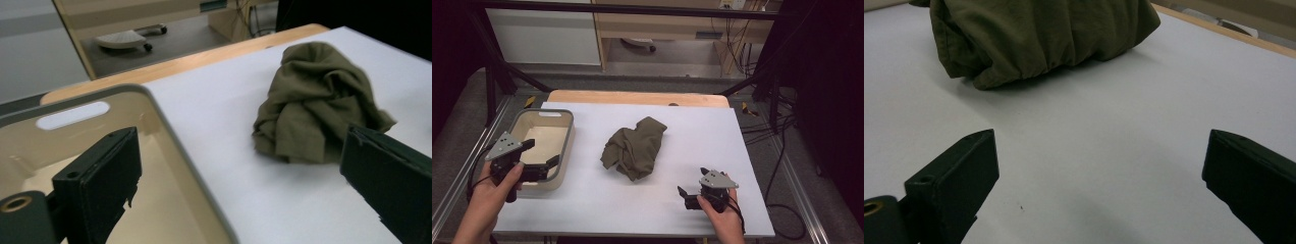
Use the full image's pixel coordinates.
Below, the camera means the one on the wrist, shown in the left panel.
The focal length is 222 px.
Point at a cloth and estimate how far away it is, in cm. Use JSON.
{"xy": [315, 107], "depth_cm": 27.4}
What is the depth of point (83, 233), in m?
0.060
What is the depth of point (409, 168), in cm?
6.3
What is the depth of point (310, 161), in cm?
26.0
